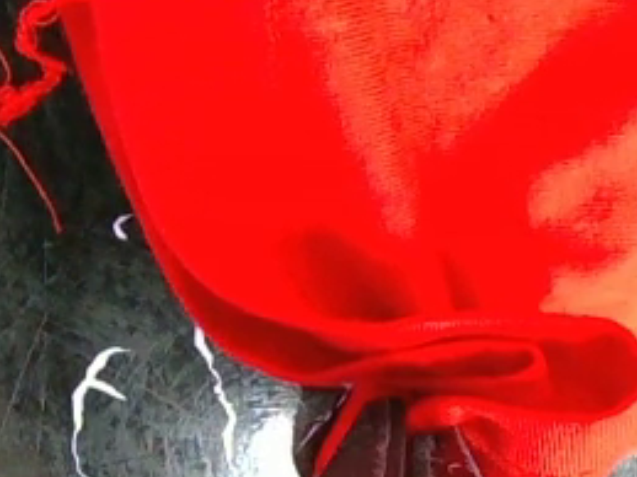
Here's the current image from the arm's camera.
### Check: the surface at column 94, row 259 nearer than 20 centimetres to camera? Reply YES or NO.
YES

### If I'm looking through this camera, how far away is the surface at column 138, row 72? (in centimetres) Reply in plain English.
The depth of the surface at column 138, row 72 is 11.4 centimetres.

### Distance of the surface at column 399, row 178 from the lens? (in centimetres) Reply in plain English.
Measured from the camera, the surface at column 399, row 178 is 13.3 centimetres away.

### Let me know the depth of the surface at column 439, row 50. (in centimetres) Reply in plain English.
Seen from the camera, the surface at column 439, row 50 lies at a depth of 12.9 centimetres.

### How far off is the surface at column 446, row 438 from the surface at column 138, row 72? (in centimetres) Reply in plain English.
The surface at column 138, row 72 and the surface at column 446, row 438 sit about 6.2 centimetres from each other.

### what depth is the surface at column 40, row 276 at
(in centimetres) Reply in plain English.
From the lens, the surface at column 40, row 276 is about 13.0 centimetres away.

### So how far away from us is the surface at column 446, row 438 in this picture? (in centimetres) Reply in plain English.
The distance from the camera to the surface at column 446, row 438 comes out to 13.0 centimetres.

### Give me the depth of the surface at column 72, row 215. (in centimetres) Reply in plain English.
The image puts the surface at column 72, row 215 at a depth of 12.7 centimetres.

